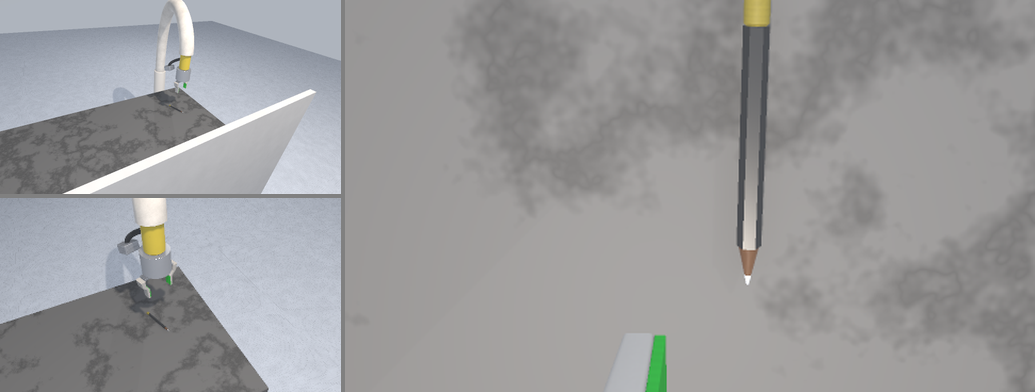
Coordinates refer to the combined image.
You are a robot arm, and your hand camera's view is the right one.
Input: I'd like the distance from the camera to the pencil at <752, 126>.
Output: 22 cm.
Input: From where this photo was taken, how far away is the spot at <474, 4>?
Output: 23 cm.
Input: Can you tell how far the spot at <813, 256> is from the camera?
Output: 25 cm.
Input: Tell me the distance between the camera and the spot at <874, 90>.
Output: 23 cm.
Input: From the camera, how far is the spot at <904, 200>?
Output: 24 cm.
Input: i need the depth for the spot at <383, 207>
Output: 25 cm.
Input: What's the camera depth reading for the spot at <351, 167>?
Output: 25 cm.
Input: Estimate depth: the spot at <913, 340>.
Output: 25 cm.
